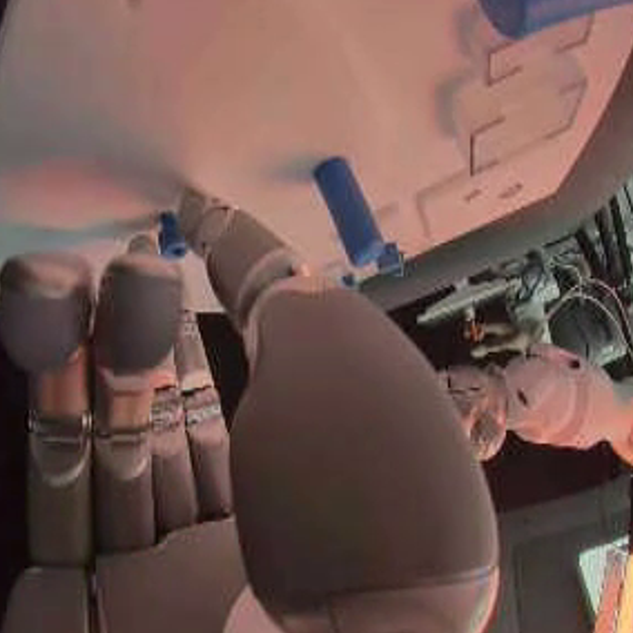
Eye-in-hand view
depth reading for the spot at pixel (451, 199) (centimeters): 22.1
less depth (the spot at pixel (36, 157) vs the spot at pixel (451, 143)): spot at pixel (36, 157)
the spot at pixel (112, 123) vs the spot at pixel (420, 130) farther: spot at pixel (420, 130)
